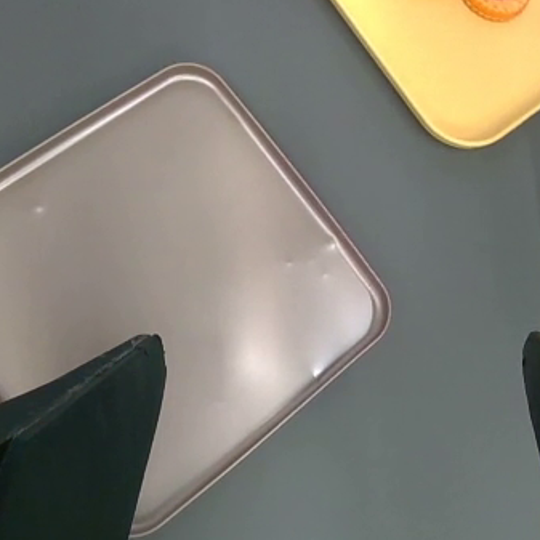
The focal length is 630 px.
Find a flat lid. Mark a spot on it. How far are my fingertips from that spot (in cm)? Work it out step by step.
Where the fingertips would meet: pixel (342, 349), depth ≈ 14.9 cm
Flat lid: pixel (138, 284), depth ≈ 32.3 cm
Forward = object depth − fingertip depth = 32.3 − 14.9 = 17.4 cm
Right of the fingertips ≈ -10.4 cm
Down from the fingertips ≈ -1.1 cm
Total distance = √(forward² + right² + down²) = √(17.4² + (-10.4)² + (-1.1)²) = 20.3 cm
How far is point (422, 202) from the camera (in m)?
0.368
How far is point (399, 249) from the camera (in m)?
0.360
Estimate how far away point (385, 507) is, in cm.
33.7
